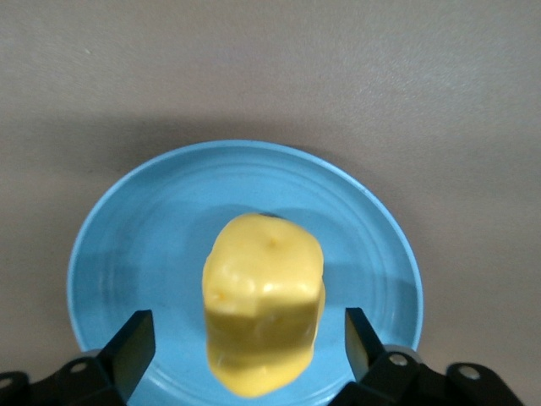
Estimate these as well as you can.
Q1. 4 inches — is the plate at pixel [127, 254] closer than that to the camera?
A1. no

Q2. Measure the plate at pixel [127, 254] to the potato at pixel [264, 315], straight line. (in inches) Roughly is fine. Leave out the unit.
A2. 4

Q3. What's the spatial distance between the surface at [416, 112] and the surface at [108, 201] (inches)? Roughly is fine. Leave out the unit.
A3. 7

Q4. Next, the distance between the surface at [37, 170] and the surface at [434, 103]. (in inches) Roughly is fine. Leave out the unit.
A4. 9

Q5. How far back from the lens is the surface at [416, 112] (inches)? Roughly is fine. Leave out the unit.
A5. 7

